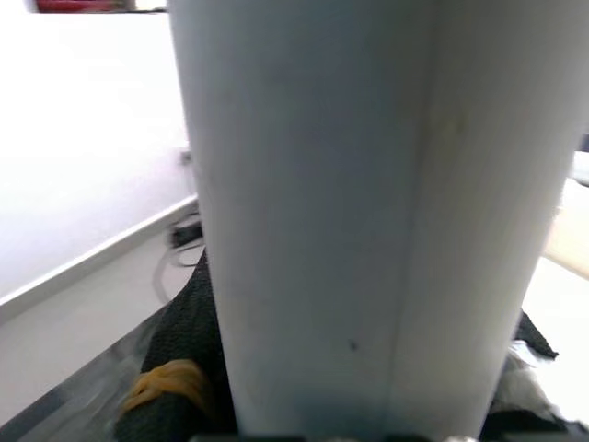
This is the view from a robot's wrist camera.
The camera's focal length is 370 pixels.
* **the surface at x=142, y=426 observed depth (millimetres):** 61
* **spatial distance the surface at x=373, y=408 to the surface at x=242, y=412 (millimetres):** 25
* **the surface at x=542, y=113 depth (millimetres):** 45
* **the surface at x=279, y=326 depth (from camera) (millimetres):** 58
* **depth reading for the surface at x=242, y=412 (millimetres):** 70
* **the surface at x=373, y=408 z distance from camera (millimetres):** 60
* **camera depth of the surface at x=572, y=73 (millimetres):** 44
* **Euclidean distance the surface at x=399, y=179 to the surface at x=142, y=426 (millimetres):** 57
